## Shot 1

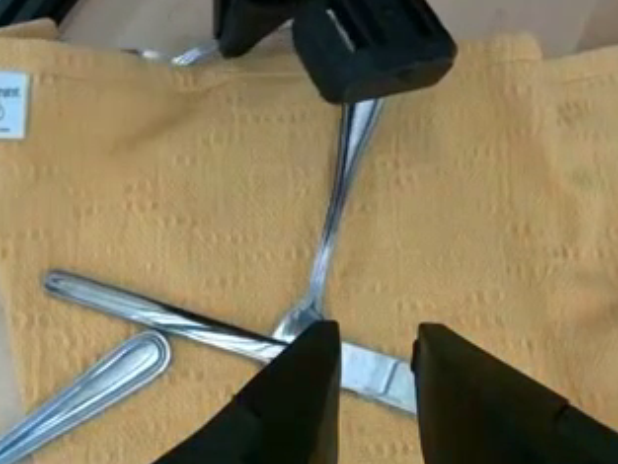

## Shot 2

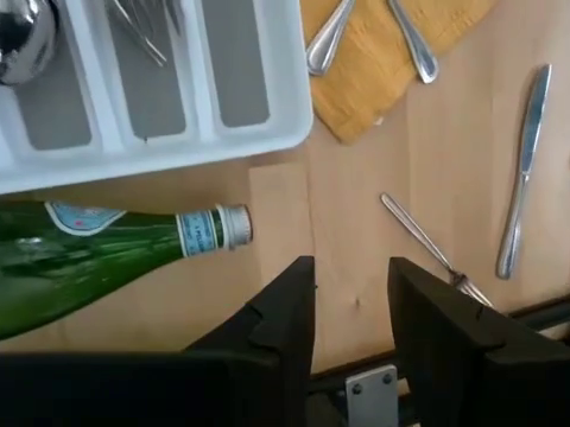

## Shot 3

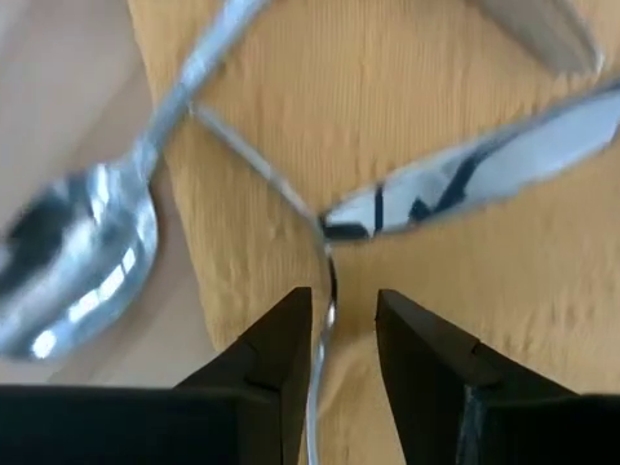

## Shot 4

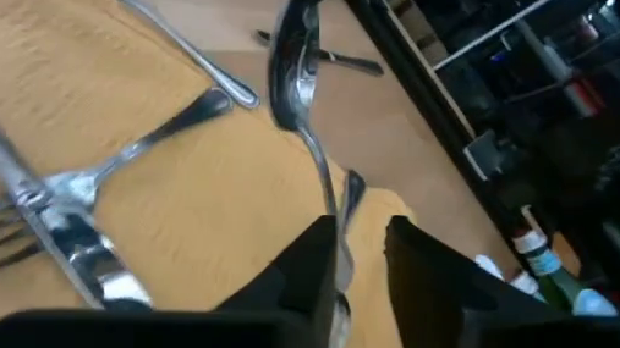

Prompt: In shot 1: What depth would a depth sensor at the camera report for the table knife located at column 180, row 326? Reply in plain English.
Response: 26.9 cm or so.

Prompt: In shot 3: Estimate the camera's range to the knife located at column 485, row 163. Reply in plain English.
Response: The knife located at column 485, row 163 sits about 13.4 cm away.

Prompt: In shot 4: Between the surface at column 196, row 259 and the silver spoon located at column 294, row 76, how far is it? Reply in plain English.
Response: Around 10.9 cm, point to point.

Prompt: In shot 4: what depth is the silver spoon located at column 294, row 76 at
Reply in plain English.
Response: The camera is 14.3 cm from the silver spoon located at column 294, row 76.

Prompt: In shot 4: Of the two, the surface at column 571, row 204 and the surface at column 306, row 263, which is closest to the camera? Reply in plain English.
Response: The surface at column 306, row 263 is nearer.

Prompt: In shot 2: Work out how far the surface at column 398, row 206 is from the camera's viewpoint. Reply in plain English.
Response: I'd estimate 33.8 cm.

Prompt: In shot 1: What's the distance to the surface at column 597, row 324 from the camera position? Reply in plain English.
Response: 27.8 cm or so.

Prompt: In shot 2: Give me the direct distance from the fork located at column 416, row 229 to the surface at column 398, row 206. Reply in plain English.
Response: 3.0 cm or so.

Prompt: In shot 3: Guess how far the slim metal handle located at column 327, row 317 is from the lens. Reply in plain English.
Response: Roughly 13.1 cm from the viewpoint.

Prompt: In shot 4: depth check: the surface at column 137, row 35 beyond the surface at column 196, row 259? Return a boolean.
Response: true

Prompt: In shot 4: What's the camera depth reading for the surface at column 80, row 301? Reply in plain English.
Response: It's 15.6 cm away.

